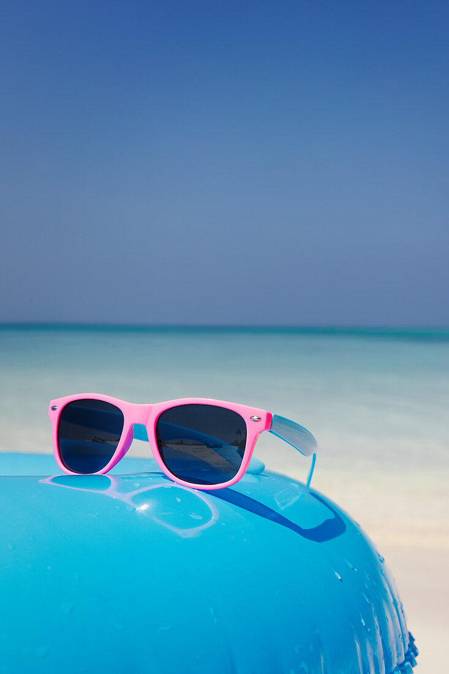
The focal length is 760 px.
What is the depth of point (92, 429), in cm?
52.0
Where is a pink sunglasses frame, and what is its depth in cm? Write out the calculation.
Position in the image: (149, 423)
Endpoints: (52, 425), (269, 429)
Span in pixels = √((269 − 52)² + (429 − 425)²) = 217 px
Actual span ≈ 14.0 cm
Distance from the camera = focal length × actual span ÷ span in pixels = 760 × 14.0 ÷ 217 = 49.0 cm
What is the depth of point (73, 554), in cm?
37.9
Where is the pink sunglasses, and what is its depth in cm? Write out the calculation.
Position in the image: (169, 435)
Endpoints: (52, 431), (315, 443)
Span in pixels = √((315 − 52)² + (443 − 431)²) = 263 px
Actual span ≈ 16.8 cm
Distance from the camera = focal length × actual span ÷ span in pixels = 760 × 16.8 ÷ 263 = 48.5 cm
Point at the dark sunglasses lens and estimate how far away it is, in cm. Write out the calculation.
Position in the image: (201, 443)
Endpoints: (155, 429), (242, 455)
Span in pixels = √((242 − 155)² + (455 − 429)²) = 91 px
Actual span ≈ 5.7 cm
Distance from the camera = focal length × actual span ÷ span in pixels = 760 × 5.7 ÷ 91 = 47.6 cm
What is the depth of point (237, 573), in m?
0.405
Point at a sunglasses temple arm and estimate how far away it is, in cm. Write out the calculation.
Position in the image: (295, 439)
Endpoints: (274, 415), (315, 462)
Span in pixels = √((315 − 274)² + (462 − 415)²) = 62 px
Actual span ≈ 4.1 cm
Distance from the camera = focal length × actual span ÷ span in pixels = 760 × 4.1 ÷ 62 = 50.3 cm
